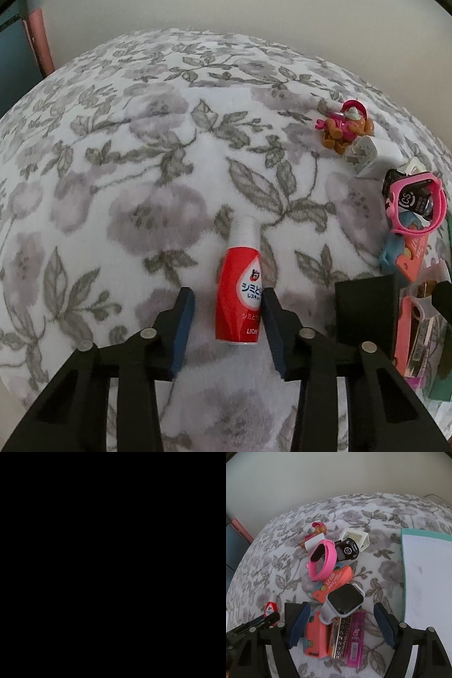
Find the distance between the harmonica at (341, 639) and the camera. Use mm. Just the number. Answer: 110
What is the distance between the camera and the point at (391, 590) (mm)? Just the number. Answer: 140
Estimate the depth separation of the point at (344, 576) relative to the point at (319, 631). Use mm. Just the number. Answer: 37
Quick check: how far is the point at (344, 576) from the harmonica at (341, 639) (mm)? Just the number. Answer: 88
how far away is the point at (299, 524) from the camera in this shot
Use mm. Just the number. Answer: 364
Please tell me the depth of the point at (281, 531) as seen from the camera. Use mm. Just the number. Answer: 402
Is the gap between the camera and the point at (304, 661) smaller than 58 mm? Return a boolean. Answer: False
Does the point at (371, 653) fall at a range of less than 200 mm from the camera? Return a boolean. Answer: True
